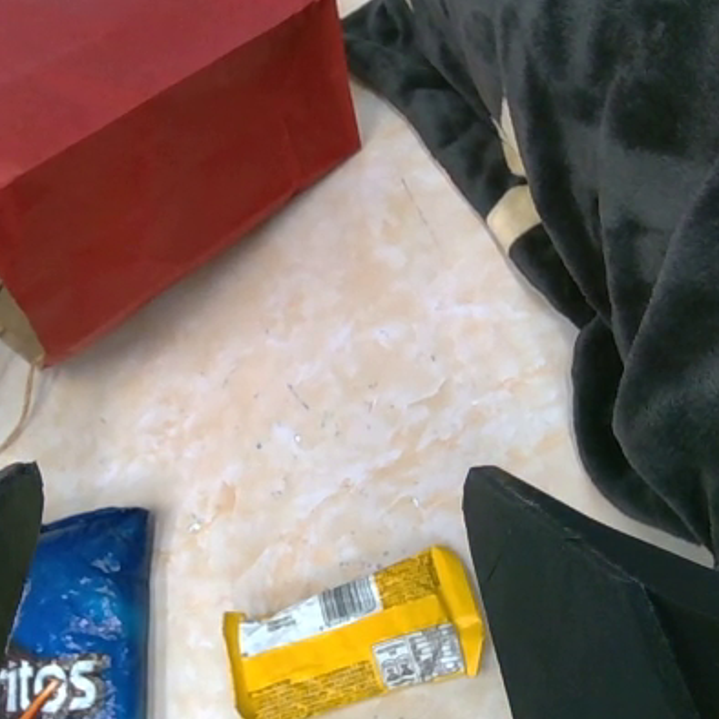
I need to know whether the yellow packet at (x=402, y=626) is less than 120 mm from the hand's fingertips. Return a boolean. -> false
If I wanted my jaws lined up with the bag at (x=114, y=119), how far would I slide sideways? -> It comes to 7.6 cm to the left.
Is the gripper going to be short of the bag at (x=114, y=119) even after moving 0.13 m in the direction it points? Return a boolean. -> true
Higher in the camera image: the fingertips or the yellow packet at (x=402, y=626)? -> In the camera image, the fingertips appear higher than the yellow packet at (x=402, y=626).
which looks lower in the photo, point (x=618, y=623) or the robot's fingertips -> Point (x=618, y=623) is lower in the photo.
